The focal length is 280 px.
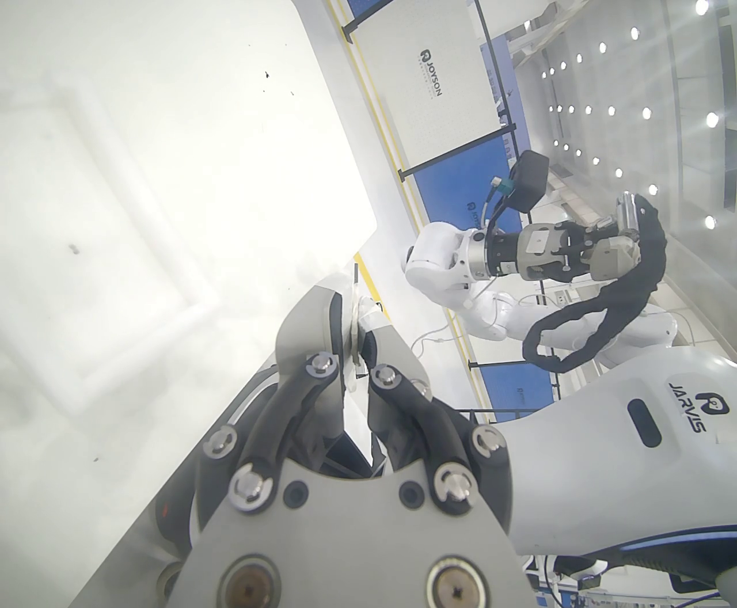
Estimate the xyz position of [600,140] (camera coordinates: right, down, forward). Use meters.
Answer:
(4.277, -2.882, 4.519)

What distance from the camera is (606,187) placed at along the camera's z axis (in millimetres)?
4724

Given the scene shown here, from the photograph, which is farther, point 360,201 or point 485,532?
point 360,201

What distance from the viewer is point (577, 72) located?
169.29 inches

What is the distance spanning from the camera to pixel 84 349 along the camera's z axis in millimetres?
218

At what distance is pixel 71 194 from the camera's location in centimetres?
22.4

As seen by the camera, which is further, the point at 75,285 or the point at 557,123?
the point at 557,123

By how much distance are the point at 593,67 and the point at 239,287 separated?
6.562m

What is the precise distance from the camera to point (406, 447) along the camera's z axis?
0.080 meters

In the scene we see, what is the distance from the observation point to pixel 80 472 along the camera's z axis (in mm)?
211

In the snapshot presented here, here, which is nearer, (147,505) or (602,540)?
(147,505)

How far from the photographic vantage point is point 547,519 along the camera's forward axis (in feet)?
1.244

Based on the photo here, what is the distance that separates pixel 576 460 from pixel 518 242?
0.325 m

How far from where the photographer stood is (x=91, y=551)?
0.668ft

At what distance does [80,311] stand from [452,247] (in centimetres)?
44.2

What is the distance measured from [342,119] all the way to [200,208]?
7.056 ft

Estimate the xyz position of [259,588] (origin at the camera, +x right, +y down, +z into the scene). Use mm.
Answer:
(-17, 50, 45)
